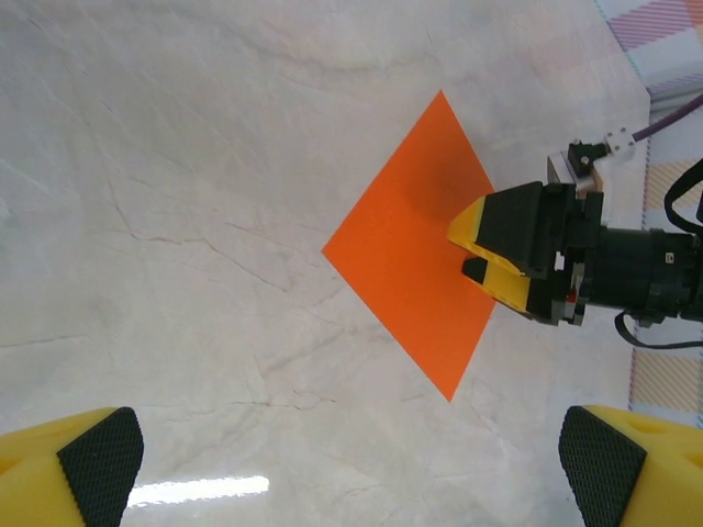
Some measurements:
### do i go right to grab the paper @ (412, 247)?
yes

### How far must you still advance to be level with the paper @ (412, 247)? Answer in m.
around 0.242 m

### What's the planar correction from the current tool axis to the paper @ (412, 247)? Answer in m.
right by 0.052 m; down by 0.064 m

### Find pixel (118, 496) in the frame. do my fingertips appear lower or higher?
higher

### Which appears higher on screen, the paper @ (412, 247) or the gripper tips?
the paper @ (412, 247)

